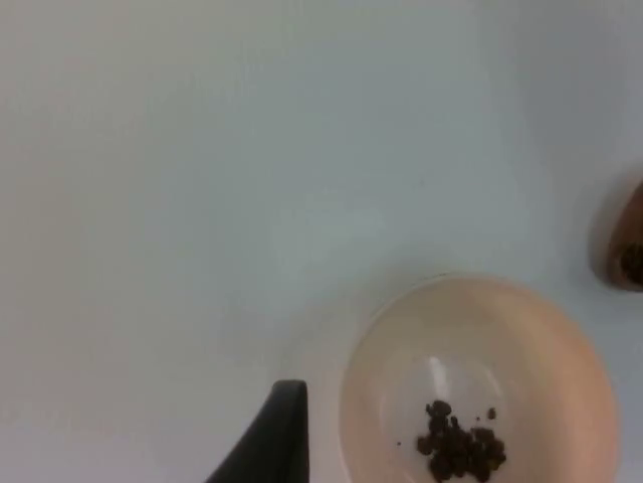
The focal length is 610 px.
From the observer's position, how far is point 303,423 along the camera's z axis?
0.103m

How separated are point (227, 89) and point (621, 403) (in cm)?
31.7

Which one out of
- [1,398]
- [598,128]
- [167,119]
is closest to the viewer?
[1,398]

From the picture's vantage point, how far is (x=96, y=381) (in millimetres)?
349

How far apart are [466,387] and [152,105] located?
26.2cm

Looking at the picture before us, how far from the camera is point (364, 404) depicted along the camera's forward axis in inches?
14.28

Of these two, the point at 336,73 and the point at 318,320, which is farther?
the point at 336,73

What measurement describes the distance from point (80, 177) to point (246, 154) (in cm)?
10.1

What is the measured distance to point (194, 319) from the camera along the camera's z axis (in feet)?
1.193

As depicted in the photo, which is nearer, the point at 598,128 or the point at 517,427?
the point at 517,427

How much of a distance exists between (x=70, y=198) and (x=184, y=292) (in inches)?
3.48

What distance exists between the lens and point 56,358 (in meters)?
0.349

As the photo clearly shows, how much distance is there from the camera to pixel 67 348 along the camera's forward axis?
1.152 feet

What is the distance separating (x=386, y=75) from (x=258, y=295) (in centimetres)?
17.3

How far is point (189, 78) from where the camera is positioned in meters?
0.400

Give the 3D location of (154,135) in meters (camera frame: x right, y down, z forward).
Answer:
(-0.107, -0.073, 0.388)

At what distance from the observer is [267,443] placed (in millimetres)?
92

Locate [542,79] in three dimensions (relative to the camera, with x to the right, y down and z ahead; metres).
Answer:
(0.151, -0.120, 0.433)

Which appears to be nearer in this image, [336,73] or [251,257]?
[251,257]

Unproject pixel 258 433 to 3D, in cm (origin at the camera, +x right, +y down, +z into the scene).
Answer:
(-1.0, 2.8, 9.5)

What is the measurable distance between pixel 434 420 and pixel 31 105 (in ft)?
1.015

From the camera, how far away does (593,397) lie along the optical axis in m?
0.320

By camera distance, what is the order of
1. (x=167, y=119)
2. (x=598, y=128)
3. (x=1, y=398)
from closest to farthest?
1. (x=1, y=398)
2. (x=167, y=119)
3. (x=598, y=128)
